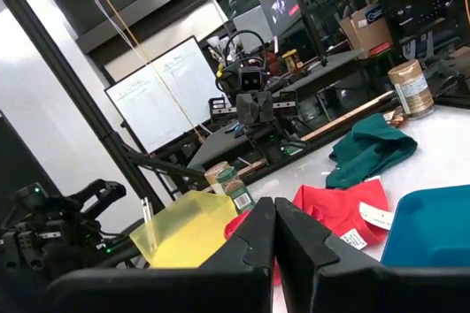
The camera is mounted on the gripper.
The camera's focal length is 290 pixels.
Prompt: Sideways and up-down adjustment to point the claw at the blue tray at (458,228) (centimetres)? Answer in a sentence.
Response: Shift it 19.6 cm to the right and 10.7 cm down.

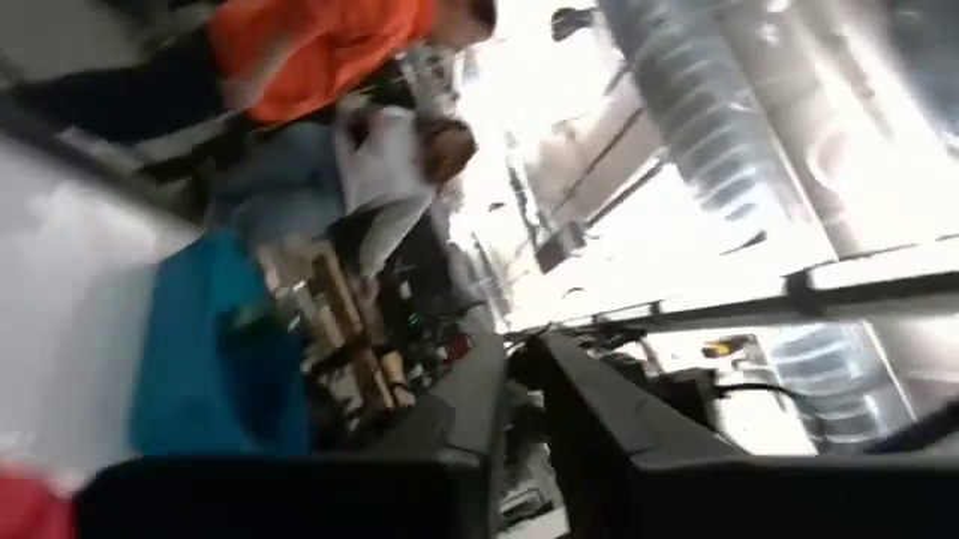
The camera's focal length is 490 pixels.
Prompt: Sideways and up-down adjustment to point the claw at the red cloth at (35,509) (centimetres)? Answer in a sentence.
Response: Shift it 23.1 cm to the left and 13.4 cm down.

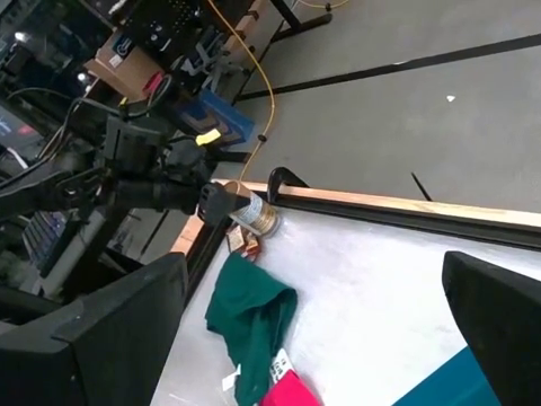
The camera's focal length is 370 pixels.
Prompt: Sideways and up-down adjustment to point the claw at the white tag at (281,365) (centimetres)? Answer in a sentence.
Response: Shift it 1.6 cm to the left and 33.4 cm down.

